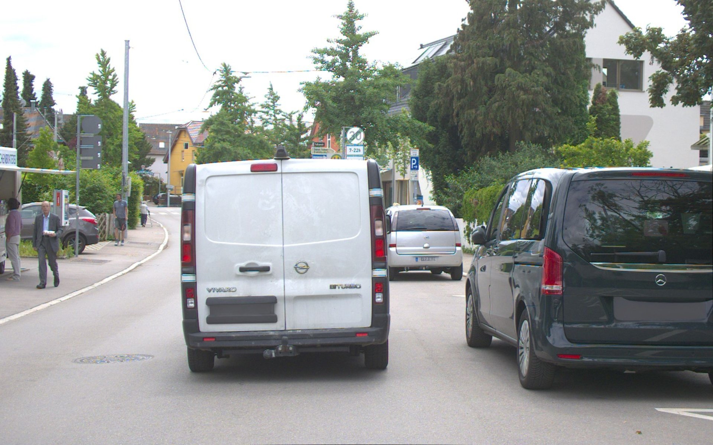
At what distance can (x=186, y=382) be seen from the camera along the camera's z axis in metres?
11.1

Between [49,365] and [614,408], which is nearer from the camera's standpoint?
[614,408]

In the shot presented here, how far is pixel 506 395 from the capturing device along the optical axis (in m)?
10.3

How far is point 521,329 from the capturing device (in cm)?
1104

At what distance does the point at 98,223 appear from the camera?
42.2m

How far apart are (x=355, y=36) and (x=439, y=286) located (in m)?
19.9

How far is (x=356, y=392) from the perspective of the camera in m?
10.5

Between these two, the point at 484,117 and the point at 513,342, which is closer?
the point at 513,342

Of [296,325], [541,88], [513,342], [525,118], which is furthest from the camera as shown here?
[525,118]

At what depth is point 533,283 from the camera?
32.4ft

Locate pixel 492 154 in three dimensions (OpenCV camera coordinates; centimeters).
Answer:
(504, -229, 4627)

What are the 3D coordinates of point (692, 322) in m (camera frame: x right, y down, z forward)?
(2.59, 0.79, 9.72)

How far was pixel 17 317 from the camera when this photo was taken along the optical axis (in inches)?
725

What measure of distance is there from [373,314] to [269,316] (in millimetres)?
879

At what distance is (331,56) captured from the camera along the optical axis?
139 ft

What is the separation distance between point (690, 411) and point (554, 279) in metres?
1.42

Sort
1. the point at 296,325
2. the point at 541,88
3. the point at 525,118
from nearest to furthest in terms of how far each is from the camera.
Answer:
the point at 296,325 → the point at 541,88 → the point at 525,118

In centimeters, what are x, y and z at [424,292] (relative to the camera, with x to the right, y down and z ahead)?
(125, 133, 2270)

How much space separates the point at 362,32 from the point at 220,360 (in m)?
32.8

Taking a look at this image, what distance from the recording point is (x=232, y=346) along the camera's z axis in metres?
10.6

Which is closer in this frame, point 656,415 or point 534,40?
point 656,415

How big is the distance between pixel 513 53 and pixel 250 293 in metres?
35.7

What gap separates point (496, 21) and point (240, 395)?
3637 cm
